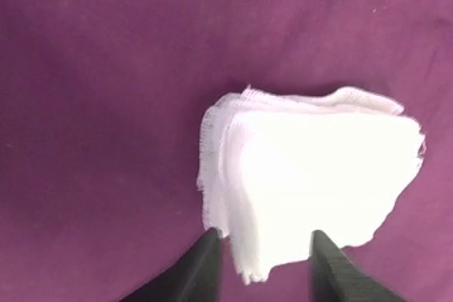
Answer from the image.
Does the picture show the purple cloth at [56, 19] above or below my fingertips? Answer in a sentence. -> The purple cloth at [56, 19] appears above the fingertips in the picture.
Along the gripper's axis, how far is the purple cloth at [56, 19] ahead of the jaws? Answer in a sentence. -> The gripper's remaining advance to be level with the purple cloth at [56, 19] is 2.9 centimeters.
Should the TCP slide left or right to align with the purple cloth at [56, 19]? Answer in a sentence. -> Relative to the gripper, the purple cloth at [56, 19] is on the left.
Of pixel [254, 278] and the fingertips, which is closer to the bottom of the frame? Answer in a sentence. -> Pixel [254, 278] is closer to the bottom edge than the fingertips.
